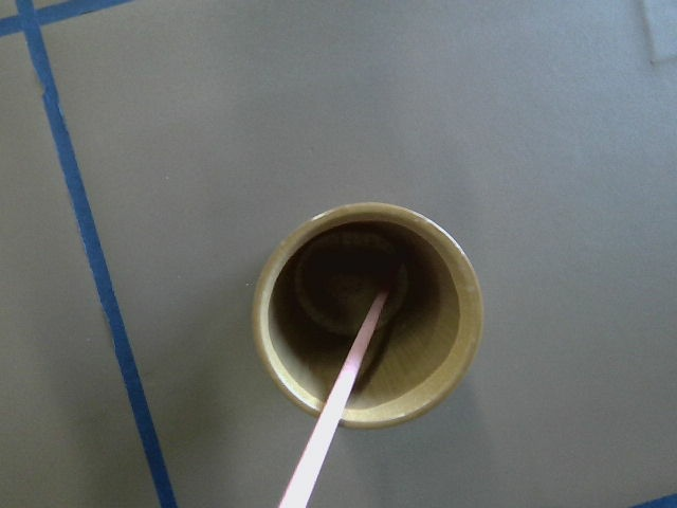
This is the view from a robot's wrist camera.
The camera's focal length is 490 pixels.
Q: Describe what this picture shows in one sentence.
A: A pale pink stick leans inside a round tan cup standing on a grey surface marked with lines of blue tape, seen from above.
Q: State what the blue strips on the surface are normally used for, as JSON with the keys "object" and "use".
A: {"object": "blue tape", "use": "marking out areas or masking surfaces, such as when painting"}
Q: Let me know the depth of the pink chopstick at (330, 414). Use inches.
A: 6.9 inches
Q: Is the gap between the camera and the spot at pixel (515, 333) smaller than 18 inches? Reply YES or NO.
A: YES
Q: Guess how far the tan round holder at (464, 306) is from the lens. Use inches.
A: 7.2 inches
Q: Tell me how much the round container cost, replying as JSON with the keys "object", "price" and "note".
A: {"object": "round container", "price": null, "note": "The price can't be told from the photo."}
